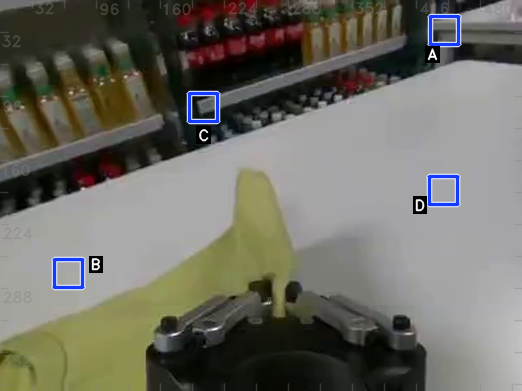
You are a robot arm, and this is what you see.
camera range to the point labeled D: 384 mm.
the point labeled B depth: 352 mm.
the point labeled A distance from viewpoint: 1205 mm.
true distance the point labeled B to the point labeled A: 1347 mm.
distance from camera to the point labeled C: 1055 mm.
